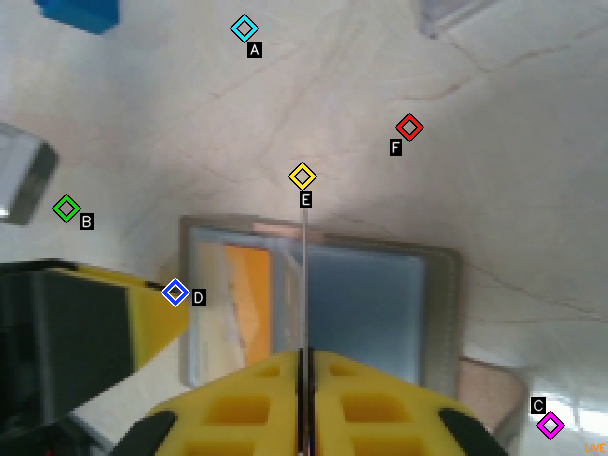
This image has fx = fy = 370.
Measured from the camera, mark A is 189mm away.
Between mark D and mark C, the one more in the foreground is mark C.
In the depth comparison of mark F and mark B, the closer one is mark F.
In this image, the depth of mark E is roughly 173mm.
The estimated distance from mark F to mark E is 53mm.
